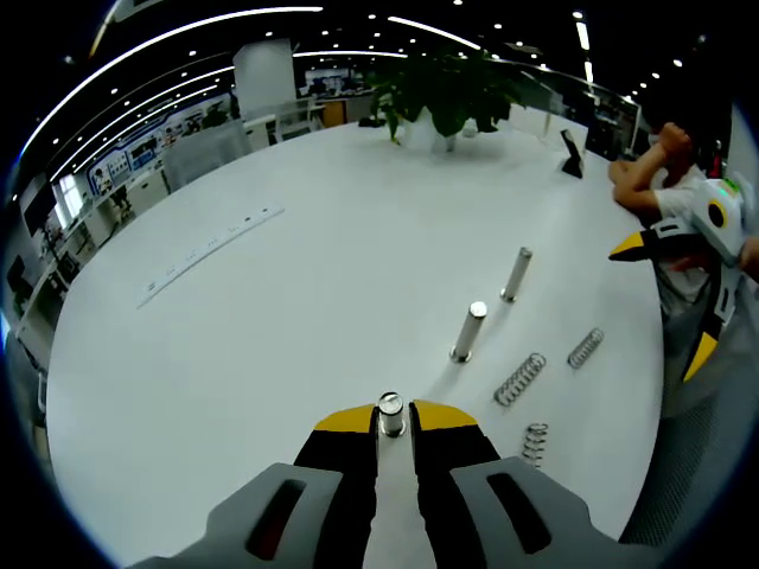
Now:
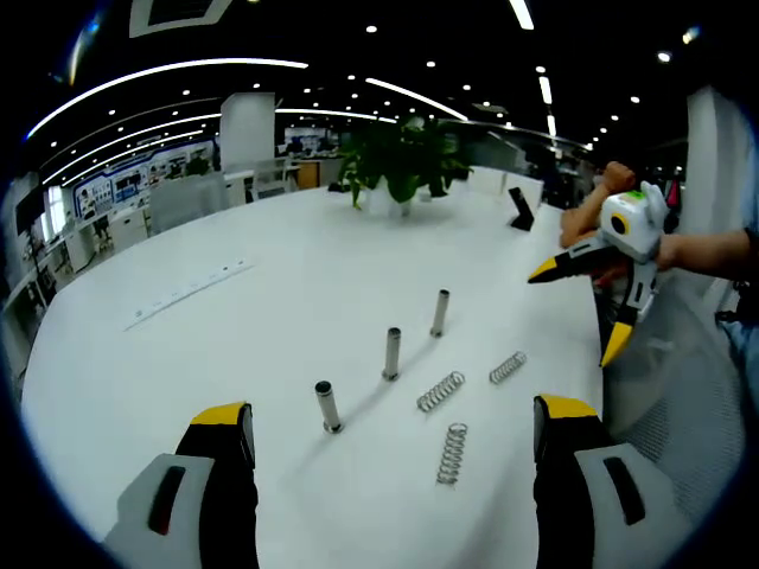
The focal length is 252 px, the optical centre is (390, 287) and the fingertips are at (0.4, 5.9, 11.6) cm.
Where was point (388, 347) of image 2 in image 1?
[465, 326]
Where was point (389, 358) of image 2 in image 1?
[464, 338]
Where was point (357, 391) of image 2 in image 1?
[425, 377]
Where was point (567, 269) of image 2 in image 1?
[653, 250]
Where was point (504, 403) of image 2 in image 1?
[583, 394]
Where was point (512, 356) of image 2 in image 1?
[589, 333]
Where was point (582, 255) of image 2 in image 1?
[670, 237]
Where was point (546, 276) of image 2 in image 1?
[630, 254]
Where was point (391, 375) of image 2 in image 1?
[462, 356]
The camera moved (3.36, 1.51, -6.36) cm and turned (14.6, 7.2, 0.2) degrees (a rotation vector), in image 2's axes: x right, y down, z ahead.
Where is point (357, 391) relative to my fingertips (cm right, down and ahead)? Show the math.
Same point in image 1: (425, 377)
Lens distortion: small
With the camera's turn undone = (425, 377) rotated by (-14.6, -7.2, -0.2) degrees = (396, 457)
Shift in y = 457 - 391 = 66 px
Pixels from centre = 457 - 287 = 170 px
Depth = (focal length * move down - pixels from centre * move ahead) / shift = (252 * 1.51 - 170 * (-6.36)) / 66 = (380.52 - (-1081.2)) / 66 = 1461.72 / 66 = 22.1 cm
Right of the camera ~ -3.1 cm
Down from the camera ~ 9.8 cm
Offset = (right, down, depth) - fingertips = (-3.1, 9.8, 22.1) - (0.4, 5.9, 11.6) = (-3.5, 3.9, 10.5) cm
Would closing now pinch that exact spot? no
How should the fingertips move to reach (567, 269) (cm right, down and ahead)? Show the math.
Same point in image 1: (653, 250)
Lens distortion: too large to triangulate
Depth by eye ~ 24.3 cm
Right of the camera ~ 20.9 cm
Down from the camera ~ -2.1 cm
Offset = (right, down, depth) - fingertips = (20.9, -2.1, 24.3) - (0.4, 5.9, 11.6) = (20.5, -8.0, 12.7) cm
Would closing now pinch that exact spot? no
